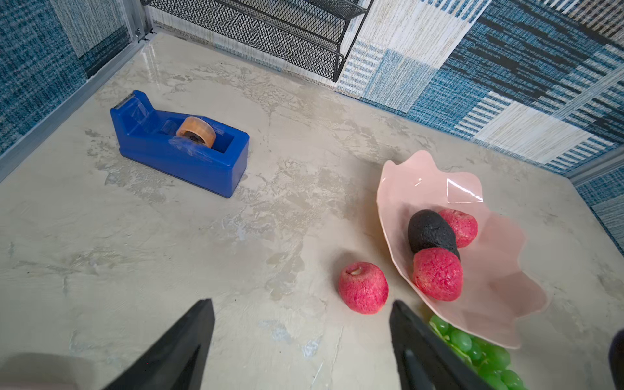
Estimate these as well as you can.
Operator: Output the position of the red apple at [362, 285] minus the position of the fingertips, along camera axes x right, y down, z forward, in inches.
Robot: [2.7, 1.8, 5.5]
